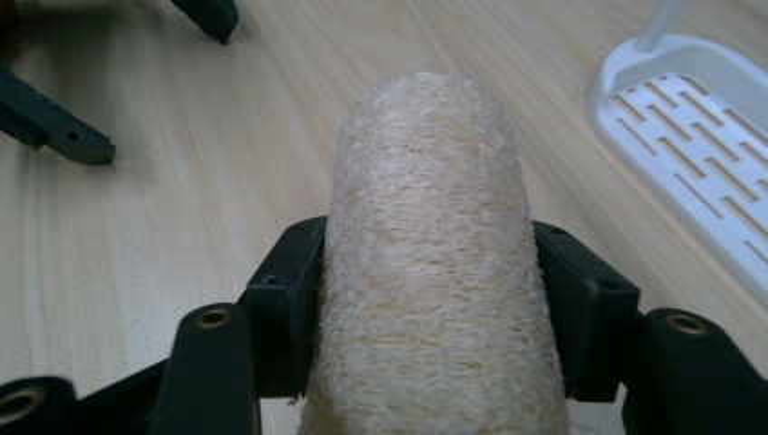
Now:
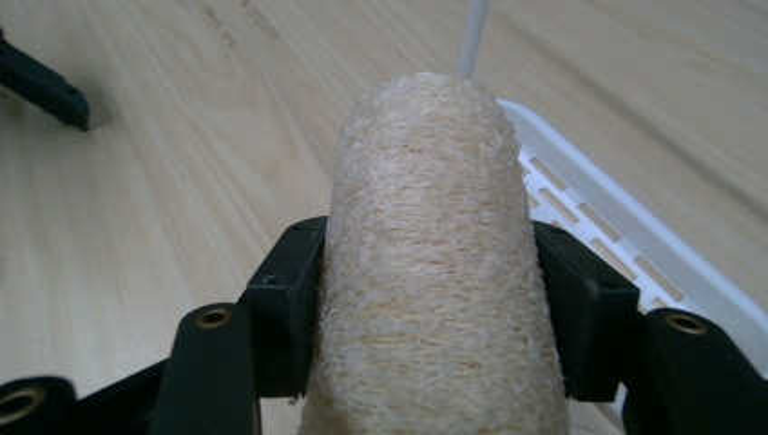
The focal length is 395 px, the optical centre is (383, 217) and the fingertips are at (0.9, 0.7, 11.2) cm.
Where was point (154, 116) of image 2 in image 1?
[294, 35]
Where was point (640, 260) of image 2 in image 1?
out of view
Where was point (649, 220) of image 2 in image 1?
out of view
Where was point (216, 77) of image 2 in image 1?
[357, 1]
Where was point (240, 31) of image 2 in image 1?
out of view
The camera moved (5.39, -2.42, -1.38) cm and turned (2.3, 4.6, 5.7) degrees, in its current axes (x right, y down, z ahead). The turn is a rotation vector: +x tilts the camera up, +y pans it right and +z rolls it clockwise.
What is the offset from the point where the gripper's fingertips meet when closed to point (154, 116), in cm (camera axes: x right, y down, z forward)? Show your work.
Same point in image 1: (294, 35)
Lens distortion: small
With the camera's turn undone = (294, 35) rotated by (-2.3, -4.6, -5.7) degrees = (245, 61)
Parallax in x = 245 - 154 = 91 px
Pixels from centre = 245 - 383 = -138 px
Depth = (focal length * move right - pixels from centre * move ahead) / parallax = (395 * 5.39 - (-138) * (-1.38)) / 91 = (2129.05 - 190.44) / 91 = 1938.61 / 91 = 21.3 cm
Right of the camera = (x - centre x) * depth / focal length = (154 - 383) * 21.3 / 395 = -12.3 cm
Down from the camera = (y - centre y) * depth / focal length = (116 - 217) * 21.3 / 395 = -5.4 cm
From the fingertips = (right, down, depth) - fingertips = (-12.3, -5.4, 21.3) - (0.9, 0.7, 11.2) = (-13.2, -6.1, 10.1) cm
Between the fingers? no
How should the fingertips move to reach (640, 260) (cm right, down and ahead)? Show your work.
Same point in image 1: out of view, so can't triangulate
Depth: about 16.5 cm
Right of the camera = (x - centre x) * depth / focal length = (640 - 383) * 16.5 / 395 = 10.7 cm
Down from the camera = (y - centre y) * depth / focal length = (260 - 217) * 16.5 / 395 = 1.8 cm
From the fingertips = (right, down, depth) - fingertips = (10.7, 1.8, 16.5) - (0.9, 0.7, 11.2) = (9.8, 1.1, 5.3) cm
Between the fingers? no
